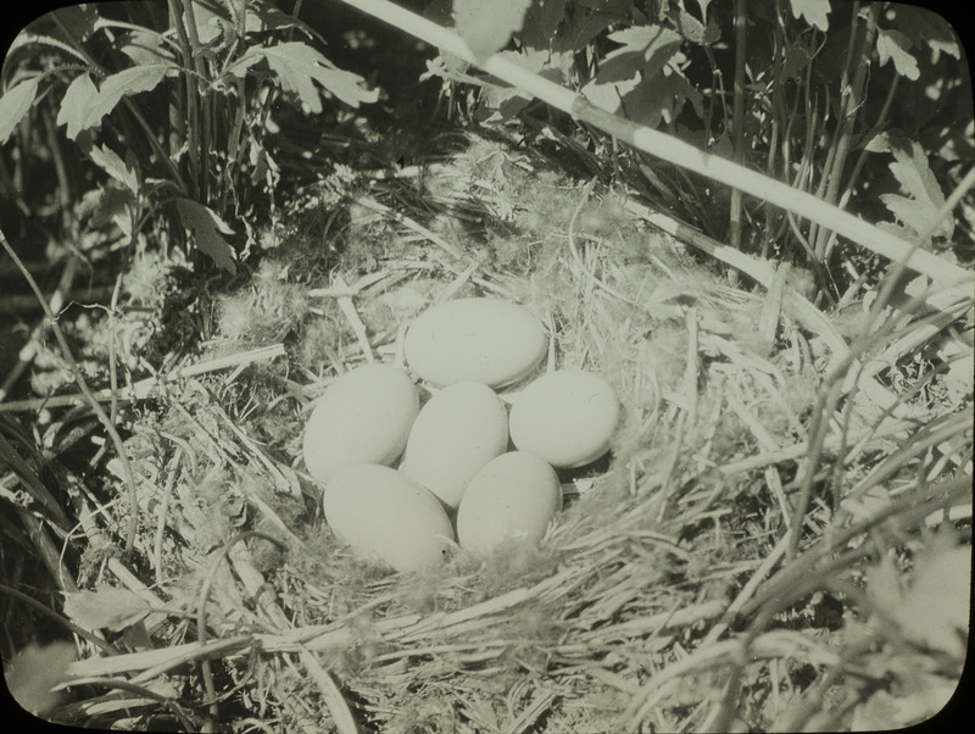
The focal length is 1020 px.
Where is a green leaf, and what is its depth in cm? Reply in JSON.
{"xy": [306, 72], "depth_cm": 40.6}
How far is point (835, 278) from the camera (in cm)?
44.1
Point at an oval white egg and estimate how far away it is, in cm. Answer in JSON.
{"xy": [474, 343], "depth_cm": 43.4}
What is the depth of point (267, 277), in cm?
47.3
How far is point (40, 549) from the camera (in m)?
0.420
